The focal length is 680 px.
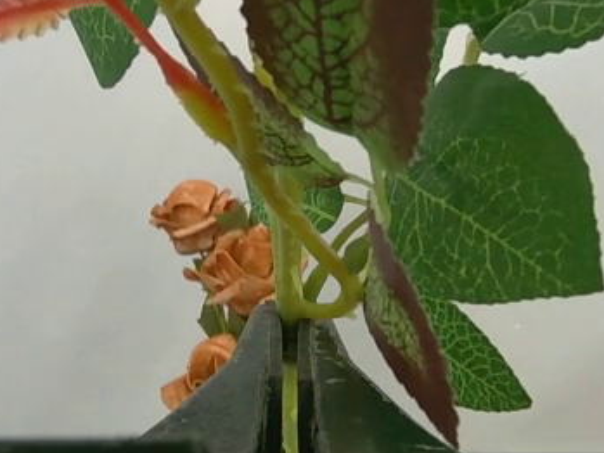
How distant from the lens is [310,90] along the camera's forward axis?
8.8cm

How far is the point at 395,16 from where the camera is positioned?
0.07 metres

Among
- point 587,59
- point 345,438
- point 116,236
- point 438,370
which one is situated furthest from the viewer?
point 116,236

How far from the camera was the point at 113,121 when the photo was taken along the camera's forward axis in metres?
0.49

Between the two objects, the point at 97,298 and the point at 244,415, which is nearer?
the point at 244,415

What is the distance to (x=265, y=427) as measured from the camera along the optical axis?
85 millimetres

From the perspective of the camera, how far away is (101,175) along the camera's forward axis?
511 millimetres

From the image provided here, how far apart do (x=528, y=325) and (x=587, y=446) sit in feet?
0.71

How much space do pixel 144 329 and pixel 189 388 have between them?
302mm

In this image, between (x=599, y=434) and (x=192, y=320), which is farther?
(x=599, y=434)

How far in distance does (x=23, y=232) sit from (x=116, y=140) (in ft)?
0.39

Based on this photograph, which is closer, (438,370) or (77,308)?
(438,370)

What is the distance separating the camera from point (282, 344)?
12.2 cm

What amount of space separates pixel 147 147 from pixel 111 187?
0.05m

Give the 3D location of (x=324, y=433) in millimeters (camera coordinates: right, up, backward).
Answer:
(3, -25, -81)

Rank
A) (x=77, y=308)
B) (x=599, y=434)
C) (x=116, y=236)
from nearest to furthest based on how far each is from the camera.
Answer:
1. (x=116, y=236)
2. (x=77, y=308)
3. (x=599, y=434)

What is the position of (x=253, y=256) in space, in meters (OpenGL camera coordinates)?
(-0.021, -0.013, -0.290)

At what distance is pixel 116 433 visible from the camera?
2.261 feet

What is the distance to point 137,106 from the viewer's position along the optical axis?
0.48 meters

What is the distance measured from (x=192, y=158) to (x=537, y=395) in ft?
1.41

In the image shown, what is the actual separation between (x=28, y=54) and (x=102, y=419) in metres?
0.38

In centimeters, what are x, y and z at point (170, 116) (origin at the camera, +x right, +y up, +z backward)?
(-9.4, 7.8, -48.6)

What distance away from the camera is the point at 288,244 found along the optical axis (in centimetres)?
12.2
